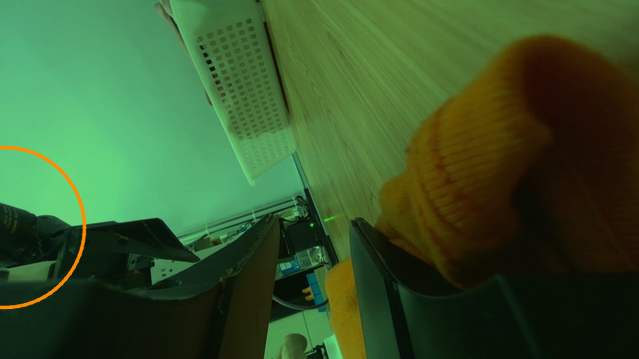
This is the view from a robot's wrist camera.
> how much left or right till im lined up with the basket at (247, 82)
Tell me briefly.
For the basket at (247, 82): 10.2 cm left.
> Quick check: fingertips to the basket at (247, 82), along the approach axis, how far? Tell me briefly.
About 33.6 cm.
